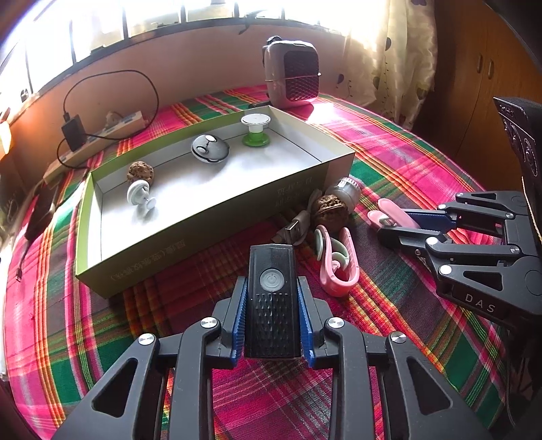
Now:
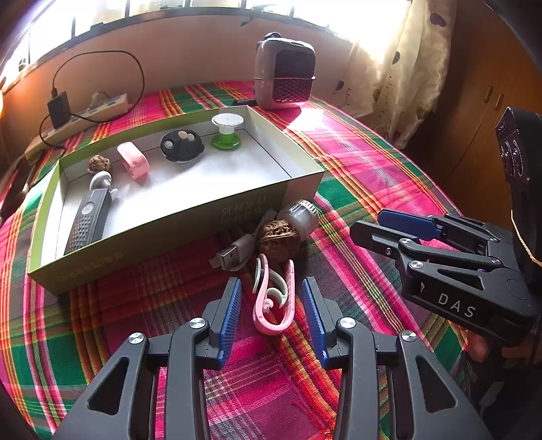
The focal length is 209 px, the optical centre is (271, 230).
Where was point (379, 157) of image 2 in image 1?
[393, 138]
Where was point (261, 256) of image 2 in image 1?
[319, 226]
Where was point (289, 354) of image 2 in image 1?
[358, 312]
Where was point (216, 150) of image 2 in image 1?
[248, 148]
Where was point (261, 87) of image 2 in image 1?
[274, 88]
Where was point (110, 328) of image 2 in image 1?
[177, 320]
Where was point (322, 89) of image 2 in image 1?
[326, 84]
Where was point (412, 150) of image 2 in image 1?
[420, 128]
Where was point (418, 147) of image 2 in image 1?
[425, 125]
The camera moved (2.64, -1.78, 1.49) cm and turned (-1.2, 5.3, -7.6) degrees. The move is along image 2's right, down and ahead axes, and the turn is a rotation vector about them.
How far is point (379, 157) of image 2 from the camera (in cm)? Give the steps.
Match in image 1: (393, 138)
Lens distortion: too large to triangulate
Depth by eye ~ 27.9 cm
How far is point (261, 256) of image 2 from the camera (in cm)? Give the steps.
Match in image 1: (319, 226)
Lens distortion: small
With the camera's turn undone = (319, 226) rotated by (1.2, -5.3, 7.6) degrees = (299, 227)
Parallax in x = 299 - 261 = 38 px
Pixels from centre = 299 - 271 = 28 px
Depth = (focal length * move right - pixels from centre * move ahead) / parallax = (209 * 2.64 - 28 * 1.49) / 38 = (551.76 - 41.72) / 38 = 510.04 / 38 = 13.4 cm
